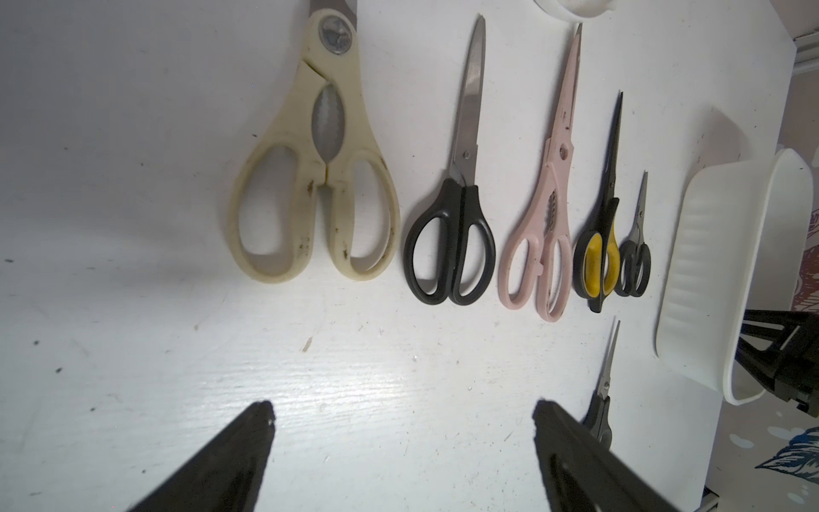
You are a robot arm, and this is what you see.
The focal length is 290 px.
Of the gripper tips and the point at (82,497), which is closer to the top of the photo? the gripper tips
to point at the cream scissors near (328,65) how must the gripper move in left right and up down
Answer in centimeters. left by 3.6cm, then up by 10.0cm
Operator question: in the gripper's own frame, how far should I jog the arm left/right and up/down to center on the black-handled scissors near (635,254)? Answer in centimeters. right by 23.0cm, then down by 4.4cm
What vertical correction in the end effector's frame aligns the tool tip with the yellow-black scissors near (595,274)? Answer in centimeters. down by 4.2cm
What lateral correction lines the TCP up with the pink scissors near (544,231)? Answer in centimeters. right by 11.0cm
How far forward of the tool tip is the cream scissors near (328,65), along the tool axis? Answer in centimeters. roughly 9.4cm
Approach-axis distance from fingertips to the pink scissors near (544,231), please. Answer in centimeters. roughly 14.7cm
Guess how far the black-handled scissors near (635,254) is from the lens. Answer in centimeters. roughly 28.6cm
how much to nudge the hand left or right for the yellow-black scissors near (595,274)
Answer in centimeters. right by 16.6cm
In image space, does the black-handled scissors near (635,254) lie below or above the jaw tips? above
